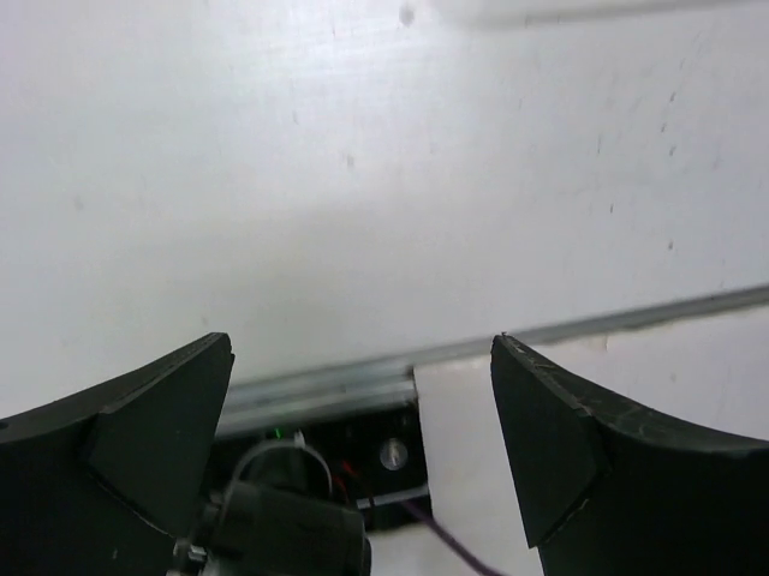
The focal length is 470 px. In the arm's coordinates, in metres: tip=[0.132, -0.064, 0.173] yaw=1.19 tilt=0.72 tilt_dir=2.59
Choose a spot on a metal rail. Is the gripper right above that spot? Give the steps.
Metal rail: pixel (625, 322)
Where the gripper would land: (334, 273)
Error right in the image ~ 0.211 m
Error up in the image ~ -0.039 m
Image right, in the arm's axes = (cos(yaw), sin(yaw)) = (cos(1.19), sin(1.19)) = (0.372, 0.928)
Image up, in the arm's axes = (-sin(yaw), cos(yaw)) = (-0.928, 0.372)
Move = error right * image right + error up * image up = 0.211 * (0.372, 0.928) + (-0.039) * (-0.928, 0.372) = (0.115, 0.181) m
Goal = tip + move = (0.132, -0.064) + (0.115, 0.181) = (0.247, 0.117) m
Distance to move = sqrt(0.115**2 + 0.181**2) = 0.214 m
Lined up (within 0.02 m)? 0.214 >= 0.02, so no
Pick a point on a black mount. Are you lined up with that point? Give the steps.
Black mount: pixel (380, 462)
Where the gripper would land: (334, 273)
Error right in the image ~ 0.029 m
Error up in the image ~ -0.137 m
Image right, in the arm's axes = (cos(yaw), sin(yaw)) = (cos(1.19), sin(1.19)) = (0.372, 0.928)
Image up, in the arm's axes = (-sin(yaw), cos(yaw)) = (-0.928, 0.372)
Move = error right * image right + error up * image up = 0.029 * (0.372, 0.928) + (-0.137) * (-0.928, 0.372) = (0.138, -0.024) m
Goal = tip + move = (0.132, -0.064) + (0.138, -0.024) = (0.270, -0.088) m
Distance to move = sqrt(0.138**2 + (-0.024)**2) = 0.140 m
Lined up (within 0.02 m)? 0.140 >= 0.02, so no
